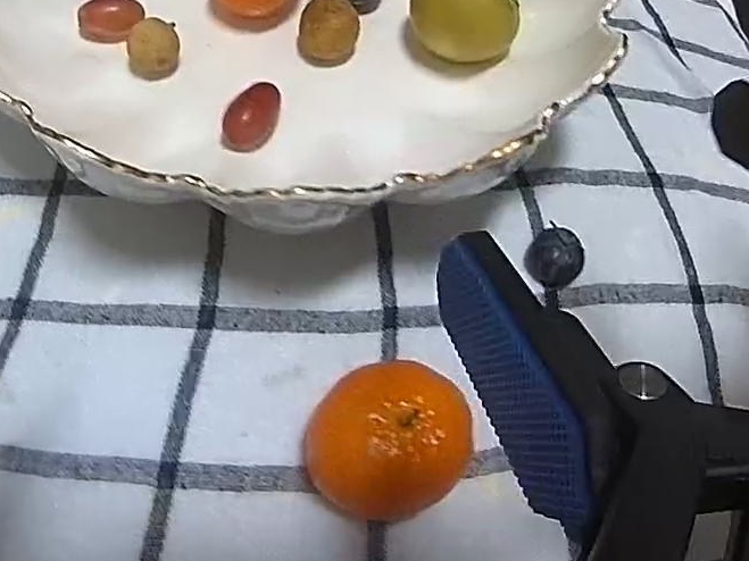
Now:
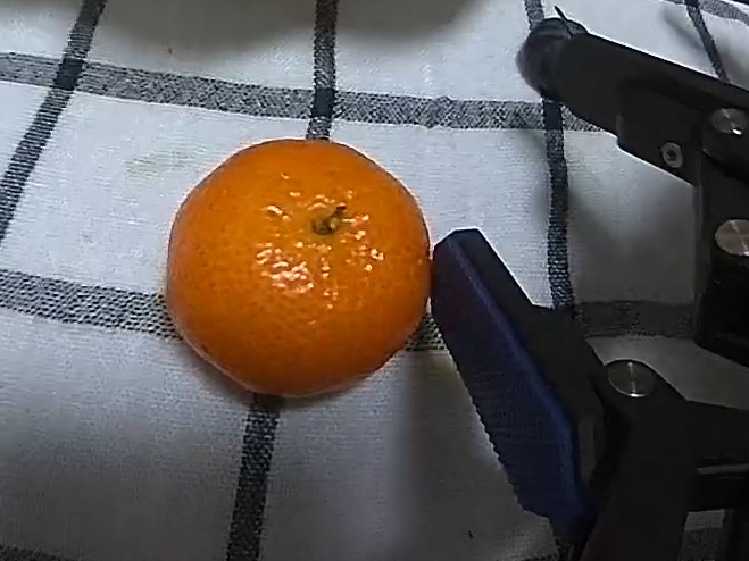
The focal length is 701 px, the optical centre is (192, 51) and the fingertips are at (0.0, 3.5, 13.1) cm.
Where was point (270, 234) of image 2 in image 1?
[374, 431]
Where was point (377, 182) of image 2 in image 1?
[438, 385]
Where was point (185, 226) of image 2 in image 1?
[316, 429]
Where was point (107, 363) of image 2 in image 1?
[272, 513]
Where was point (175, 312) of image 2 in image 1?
[314, 478]
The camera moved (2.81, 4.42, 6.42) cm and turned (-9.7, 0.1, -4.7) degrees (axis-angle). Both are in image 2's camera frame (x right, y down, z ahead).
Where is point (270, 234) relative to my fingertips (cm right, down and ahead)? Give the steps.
Same point in image 1: (374, 431)
Lens distortion: too large to triangulate
Depth ≈ 10.5 cm
Right of the camera = (x − centre x) × depth / focal length = (270 − 192) × 10.5 / 701 = 1.2 cm
Down from the camera = (y − centre y) × depth / focal length = (234 − 51) × 10.5 / 701 = 2.7 cm
From the fingertips = (right, down, depth) − fingertips = (1.2, 2.7, 10.5) − (0.0, 3.5, 13.1) = (1.2, -0.8, -2.6) cm
Between the fingers? maybe
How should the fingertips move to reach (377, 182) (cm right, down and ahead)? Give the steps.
Same point in image 1: (438, 385)
Lens distortion: too large to triangulate
Depth ≈ 11.4 cm
Right of the camera = (x − centre x) × depth / focal length = (377 − 192) × 11.4 / 701 = 3.0 cm
Down from the camera = (y − centre y) × depth / focal length = (182 − 51) × 11.4 / 701 = 2.1 cm
From the fingertips = (right, down, depth) − fingertips = (3.0, 2.1, 11.4) − (0.0, 3.5, 13.1) = (3.0, -1.4, -1.7) cm
Between the fingers? maybe
